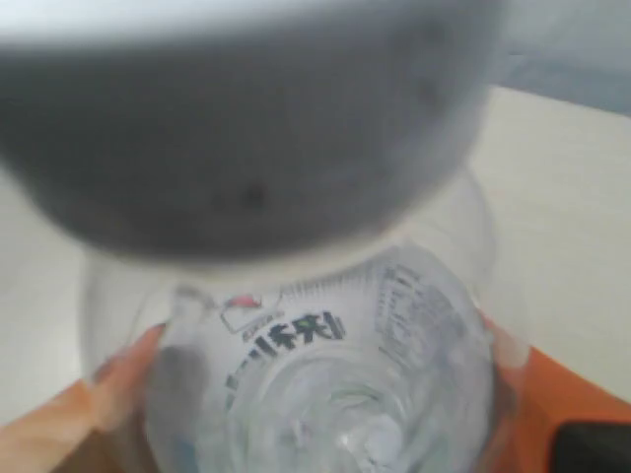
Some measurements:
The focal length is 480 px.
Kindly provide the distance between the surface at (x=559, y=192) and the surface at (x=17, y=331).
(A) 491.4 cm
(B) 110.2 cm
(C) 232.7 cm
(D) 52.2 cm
D
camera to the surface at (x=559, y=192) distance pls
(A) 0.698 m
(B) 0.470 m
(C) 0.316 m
B
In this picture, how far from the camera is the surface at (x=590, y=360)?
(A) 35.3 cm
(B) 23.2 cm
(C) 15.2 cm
A
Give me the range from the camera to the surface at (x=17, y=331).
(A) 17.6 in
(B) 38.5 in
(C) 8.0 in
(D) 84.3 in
A
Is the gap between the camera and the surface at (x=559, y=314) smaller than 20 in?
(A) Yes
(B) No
A
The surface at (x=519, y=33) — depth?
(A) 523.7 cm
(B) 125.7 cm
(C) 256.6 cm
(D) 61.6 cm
D
